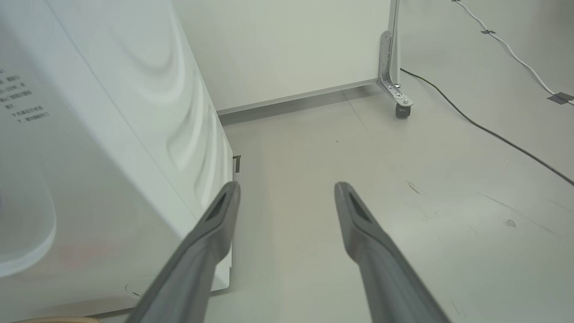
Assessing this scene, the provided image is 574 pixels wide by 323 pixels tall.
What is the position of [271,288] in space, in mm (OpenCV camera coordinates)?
(-33, 269, 488)

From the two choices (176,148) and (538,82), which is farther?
(538,82)

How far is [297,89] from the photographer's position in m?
0.922

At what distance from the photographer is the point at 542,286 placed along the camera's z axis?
41.3 centimetres

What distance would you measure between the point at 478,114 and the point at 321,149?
52.9 centimetres

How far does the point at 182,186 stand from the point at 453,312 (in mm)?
515

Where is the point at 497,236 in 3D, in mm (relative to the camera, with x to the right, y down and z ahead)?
(444, 158, 501)

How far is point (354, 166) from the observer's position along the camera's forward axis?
72.8 centimetres

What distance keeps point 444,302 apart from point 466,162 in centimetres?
41.1

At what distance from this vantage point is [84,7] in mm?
243

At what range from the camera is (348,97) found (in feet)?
3.433

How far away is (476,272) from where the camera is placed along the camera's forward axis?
1.489 ft

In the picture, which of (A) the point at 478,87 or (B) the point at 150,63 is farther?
(A) the point at 478,87

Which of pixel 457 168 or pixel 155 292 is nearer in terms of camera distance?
pixel 155 292

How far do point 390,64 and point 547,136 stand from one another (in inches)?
20.36

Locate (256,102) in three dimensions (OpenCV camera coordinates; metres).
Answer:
(-0.114, -0.217, 0.930)

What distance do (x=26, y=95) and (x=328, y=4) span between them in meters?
0.796

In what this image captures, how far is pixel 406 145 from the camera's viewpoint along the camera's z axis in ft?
2.505

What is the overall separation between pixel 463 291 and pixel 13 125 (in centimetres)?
67.2

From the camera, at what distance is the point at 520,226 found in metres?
0.510

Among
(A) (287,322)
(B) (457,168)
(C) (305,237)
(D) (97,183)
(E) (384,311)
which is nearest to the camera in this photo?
(E) (384,311)

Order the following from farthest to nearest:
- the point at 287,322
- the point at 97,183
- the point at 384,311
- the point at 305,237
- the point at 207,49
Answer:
the point at 207,49
the point at 305,237
the point at 287,322
the point at 97,183
the point at 384,311

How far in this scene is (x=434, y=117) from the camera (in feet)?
2.786
